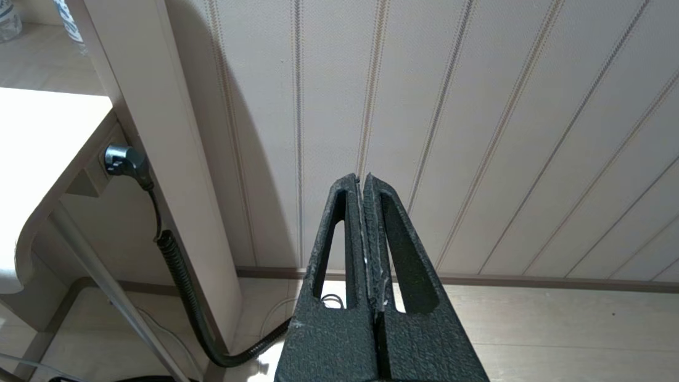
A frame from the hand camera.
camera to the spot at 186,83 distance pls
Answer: It's 0.655 m away.
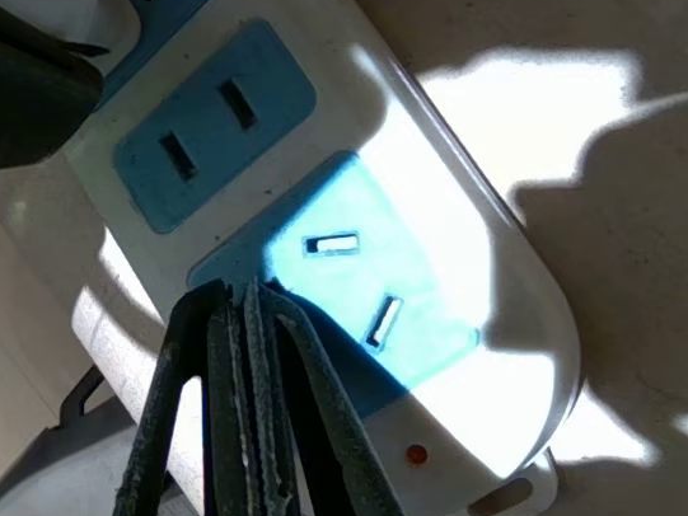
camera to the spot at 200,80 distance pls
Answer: It's 0.140 m away.
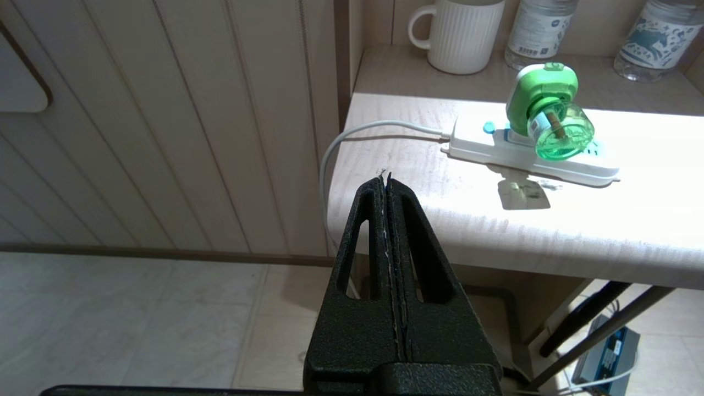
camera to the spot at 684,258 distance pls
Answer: It's 0.327 m away.
